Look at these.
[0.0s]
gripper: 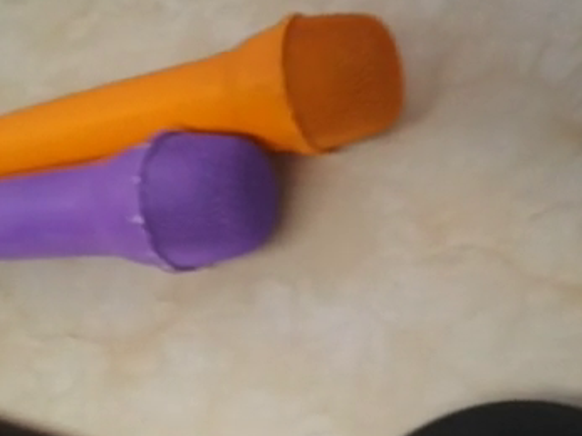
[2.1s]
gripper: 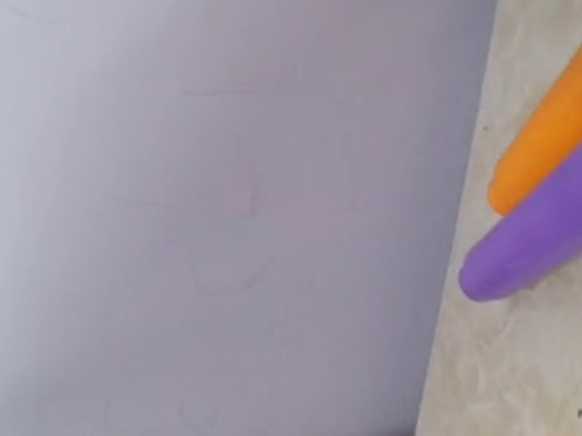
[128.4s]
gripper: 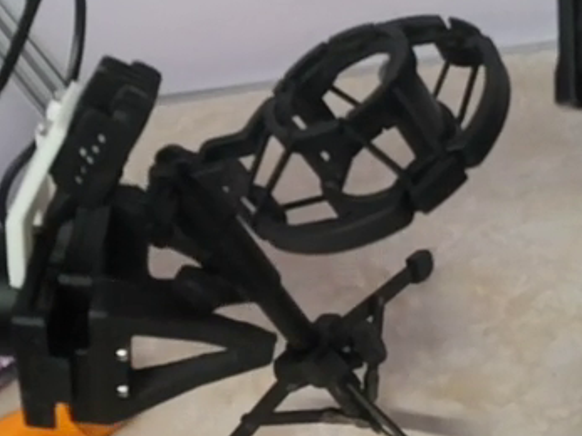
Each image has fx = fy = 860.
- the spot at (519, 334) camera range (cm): 43.2
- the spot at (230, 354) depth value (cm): 34.8
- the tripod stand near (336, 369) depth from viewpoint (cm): 38.6
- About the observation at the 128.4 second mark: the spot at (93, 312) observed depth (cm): 31.0
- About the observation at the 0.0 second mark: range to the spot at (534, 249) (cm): 25.9
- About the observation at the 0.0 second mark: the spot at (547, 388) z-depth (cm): 23.6
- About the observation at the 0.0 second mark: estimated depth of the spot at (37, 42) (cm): 42.7
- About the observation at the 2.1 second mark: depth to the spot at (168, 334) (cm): 60.0
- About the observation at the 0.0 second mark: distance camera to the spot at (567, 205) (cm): 26.2
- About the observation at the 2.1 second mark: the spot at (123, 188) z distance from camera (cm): 57.5
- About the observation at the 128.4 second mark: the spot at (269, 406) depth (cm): 42.1
